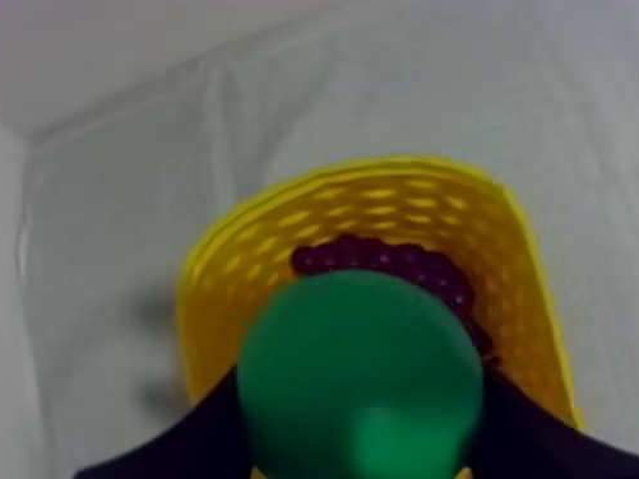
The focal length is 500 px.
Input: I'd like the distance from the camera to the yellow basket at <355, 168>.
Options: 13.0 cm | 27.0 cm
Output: 27.0 cm
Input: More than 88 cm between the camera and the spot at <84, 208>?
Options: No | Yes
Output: No
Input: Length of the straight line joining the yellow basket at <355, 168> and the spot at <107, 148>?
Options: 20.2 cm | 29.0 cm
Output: 29.0 cm
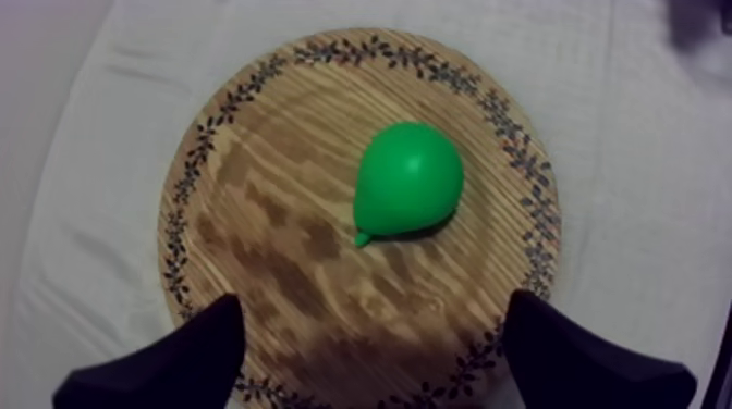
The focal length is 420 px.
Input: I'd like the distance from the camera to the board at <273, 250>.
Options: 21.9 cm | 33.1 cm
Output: 33.1 cm
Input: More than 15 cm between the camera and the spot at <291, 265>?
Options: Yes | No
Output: Yes
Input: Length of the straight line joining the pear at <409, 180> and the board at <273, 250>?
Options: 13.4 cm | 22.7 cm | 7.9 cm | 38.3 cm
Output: 13.4 cm
